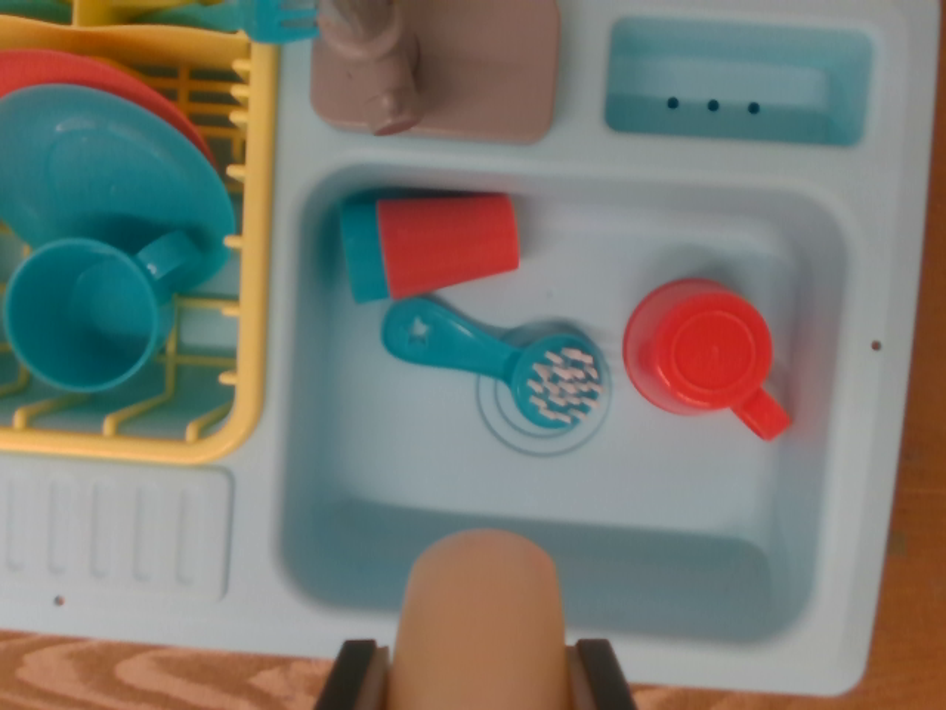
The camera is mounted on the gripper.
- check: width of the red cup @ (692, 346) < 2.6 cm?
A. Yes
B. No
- B
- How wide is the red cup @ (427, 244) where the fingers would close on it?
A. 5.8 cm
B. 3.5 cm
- B
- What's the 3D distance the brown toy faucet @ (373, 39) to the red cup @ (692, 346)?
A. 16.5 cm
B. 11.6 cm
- A
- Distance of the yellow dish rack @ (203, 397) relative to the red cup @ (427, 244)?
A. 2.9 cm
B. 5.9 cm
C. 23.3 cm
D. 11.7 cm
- D
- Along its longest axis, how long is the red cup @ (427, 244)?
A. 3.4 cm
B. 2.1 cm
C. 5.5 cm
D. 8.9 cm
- C
